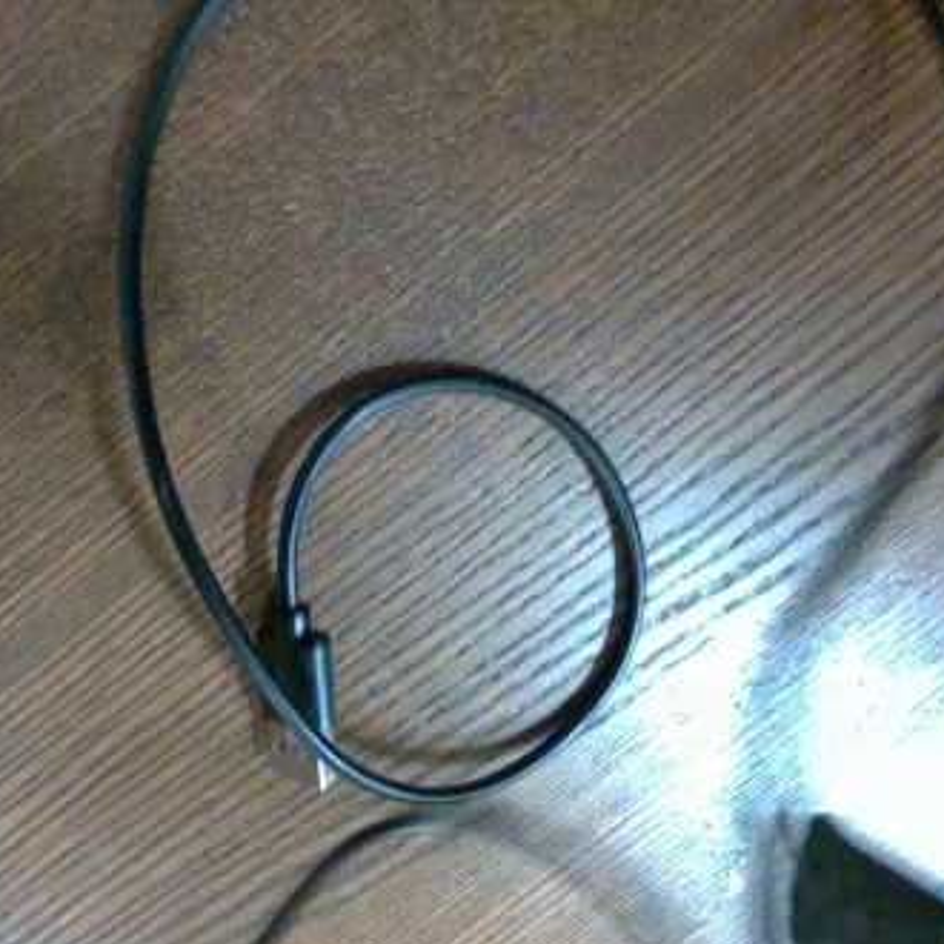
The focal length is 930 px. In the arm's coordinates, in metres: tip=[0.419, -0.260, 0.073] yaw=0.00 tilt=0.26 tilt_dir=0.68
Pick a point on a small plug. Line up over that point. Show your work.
Small plug: pixel (293, 647)
Going straight down, the gripper lands at: (292, 597)
Gap right in the image ≈ 0.000 m
Gap up in the image ≈ -0.009 m
Image right, in the arm's axes = (cos(yaw), sin(yaw)) = (cos(0.00), sin(0.00)) = (1.000, 0.000)
Image up, in the arm's axes = (-sin(yaw), cos(yaw)) = (0.000, 1.000)
Move = gap right · image right + gap up · image up = 0.000 · (1.000, 0.000) + (-0.009) · (0.000, 1.000) = (0.000, -0.009) m
Goal = tip + move = (0.419, -0.260) + (0.000, -0.009) = (0.419, -0.269) m
Length of the move = √(0.000² + (-0.009)²) = 0.009 m
Lined up before moving (within 0.02 m)? 0.009 < 0.02, so yes
